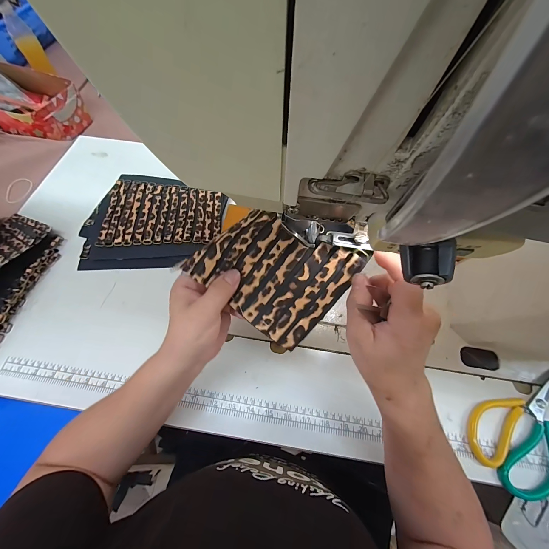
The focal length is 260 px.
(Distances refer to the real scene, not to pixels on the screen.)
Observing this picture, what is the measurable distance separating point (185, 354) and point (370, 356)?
0.536 ft

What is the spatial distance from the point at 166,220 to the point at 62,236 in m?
0.19

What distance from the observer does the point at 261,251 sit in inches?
10.02

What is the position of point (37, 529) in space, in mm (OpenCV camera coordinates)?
(-187, 201, 206)

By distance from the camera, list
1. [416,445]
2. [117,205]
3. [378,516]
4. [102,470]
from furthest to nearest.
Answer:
1. [117,205]
2. [378,516]
3. [102,470]
4. [416,445]

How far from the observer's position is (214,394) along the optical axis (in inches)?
14.24

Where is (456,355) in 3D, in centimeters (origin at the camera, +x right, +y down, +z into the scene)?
(27.2, 12.1, 39.4)

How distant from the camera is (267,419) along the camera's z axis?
35.1 cm

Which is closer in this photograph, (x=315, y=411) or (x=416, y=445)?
(x=416, y=445)

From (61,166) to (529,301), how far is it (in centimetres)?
82.3

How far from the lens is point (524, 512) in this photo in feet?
2.20

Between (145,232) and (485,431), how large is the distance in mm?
593

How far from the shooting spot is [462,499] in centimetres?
24.5

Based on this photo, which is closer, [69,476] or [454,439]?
[69,476]

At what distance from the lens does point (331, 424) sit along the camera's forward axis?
13.75 inches

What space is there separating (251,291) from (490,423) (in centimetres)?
38.7

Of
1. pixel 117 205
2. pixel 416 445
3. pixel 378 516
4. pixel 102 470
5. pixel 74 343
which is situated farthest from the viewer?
pixel 117 205

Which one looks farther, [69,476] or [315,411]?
[315,411]

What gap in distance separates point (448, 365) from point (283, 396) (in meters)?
0.25

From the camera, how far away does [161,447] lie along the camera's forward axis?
945mm

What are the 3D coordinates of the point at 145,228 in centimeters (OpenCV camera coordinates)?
(-22.6, -8.0, 45.8)

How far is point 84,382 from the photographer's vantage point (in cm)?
36.1

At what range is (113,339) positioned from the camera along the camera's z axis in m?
0.40
